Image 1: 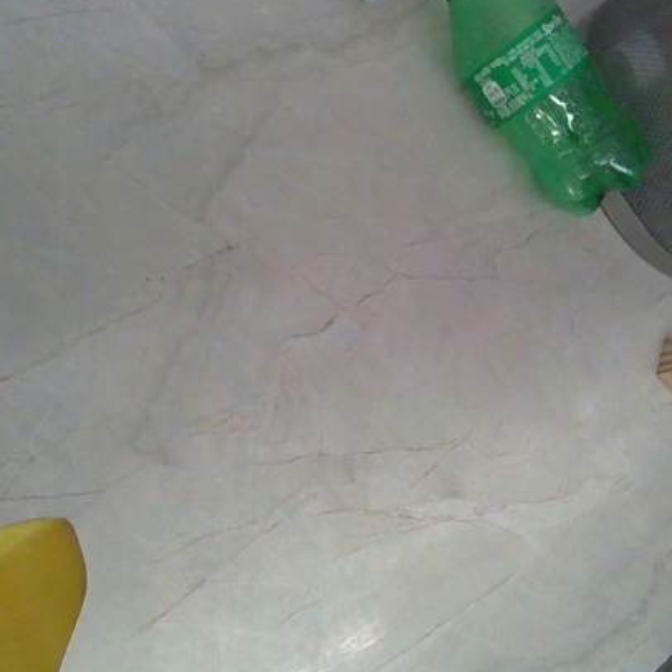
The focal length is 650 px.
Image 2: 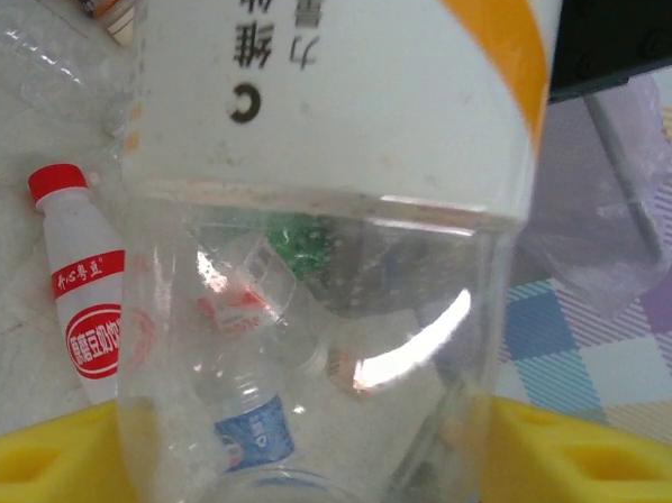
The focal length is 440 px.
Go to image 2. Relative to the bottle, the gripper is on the right.
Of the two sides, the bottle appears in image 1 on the right.
